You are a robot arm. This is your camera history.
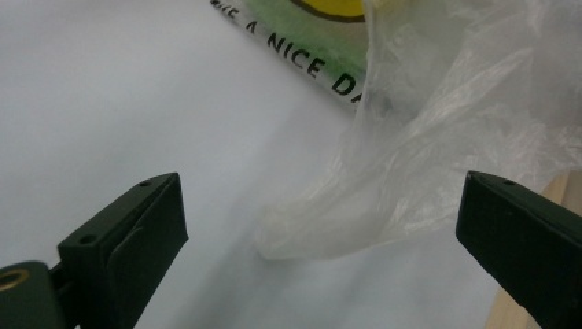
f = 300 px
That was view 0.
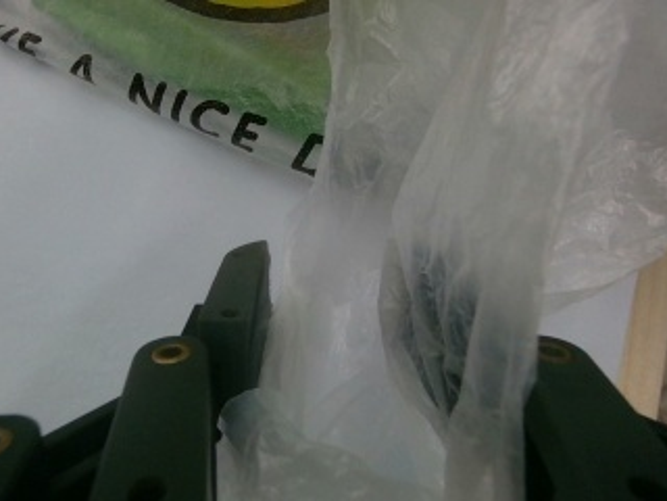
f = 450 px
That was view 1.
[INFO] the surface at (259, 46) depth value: 168 mm
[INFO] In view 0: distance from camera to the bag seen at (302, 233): 149 mm
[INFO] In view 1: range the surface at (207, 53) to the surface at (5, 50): 74 mm
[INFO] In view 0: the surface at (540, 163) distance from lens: 168 mm
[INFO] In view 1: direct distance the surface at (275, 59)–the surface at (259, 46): 8 mm
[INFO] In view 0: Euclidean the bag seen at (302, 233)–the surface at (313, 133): 70 mm
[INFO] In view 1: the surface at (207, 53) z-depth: 162 mm
